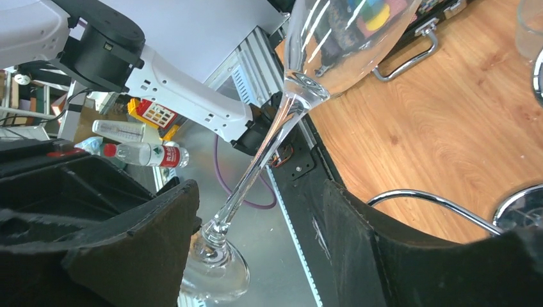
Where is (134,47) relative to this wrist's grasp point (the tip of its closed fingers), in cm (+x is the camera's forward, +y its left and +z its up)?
(20.6, 16.9, 15.5)

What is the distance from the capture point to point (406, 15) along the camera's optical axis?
126 mm

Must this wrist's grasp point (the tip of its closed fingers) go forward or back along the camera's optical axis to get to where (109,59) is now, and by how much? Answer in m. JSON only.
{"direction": "forward", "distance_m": 0.200}

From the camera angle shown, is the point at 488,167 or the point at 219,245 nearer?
the point at 219,245

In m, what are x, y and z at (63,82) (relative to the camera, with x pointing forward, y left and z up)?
(1.159, 0.874, 0.297)

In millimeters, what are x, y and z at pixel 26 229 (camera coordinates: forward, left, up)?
(112, 99, -32)

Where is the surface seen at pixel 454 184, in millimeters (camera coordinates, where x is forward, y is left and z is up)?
(399, -273, -48)

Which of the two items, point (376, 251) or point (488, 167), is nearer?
point (376, 251)

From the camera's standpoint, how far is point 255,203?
2.102 ft

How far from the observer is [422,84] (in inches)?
17.42

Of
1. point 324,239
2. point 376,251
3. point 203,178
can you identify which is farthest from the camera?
point 203,178

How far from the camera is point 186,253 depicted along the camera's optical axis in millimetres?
127

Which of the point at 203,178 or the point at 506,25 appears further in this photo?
the point at 203,178

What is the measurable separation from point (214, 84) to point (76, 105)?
345mm

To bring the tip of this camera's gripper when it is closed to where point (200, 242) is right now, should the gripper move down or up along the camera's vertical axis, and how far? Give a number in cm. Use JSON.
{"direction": "down", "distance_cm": 3.1}

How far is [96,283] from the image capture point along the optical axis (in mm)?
63

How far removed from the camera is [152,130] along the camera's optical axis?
89.2 cm

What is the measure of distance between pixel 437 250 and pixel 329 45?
0.103 metres

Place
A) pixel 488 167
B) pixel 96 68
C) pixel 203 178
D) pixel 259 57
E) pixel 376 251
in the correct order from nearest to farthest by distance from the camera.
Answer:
pixel 376 251 < pixel 96 68 < pixel 488 167 < pixel 259 57 < pixel 203 178

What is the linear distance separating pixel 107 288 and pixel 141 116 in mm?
806

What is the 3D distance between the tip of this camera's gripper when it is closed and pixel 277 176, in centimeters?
46.1

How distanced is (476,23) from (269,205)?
0.484m

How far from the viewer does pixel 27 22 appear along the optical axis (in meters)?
0.275

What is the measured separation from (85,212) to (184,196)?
58 millimetres

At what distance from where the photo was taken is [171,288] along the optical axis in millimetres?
108

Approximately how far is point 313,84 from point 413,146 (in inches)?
14.59

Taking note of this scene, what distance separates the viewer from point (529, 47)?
352 millimetres
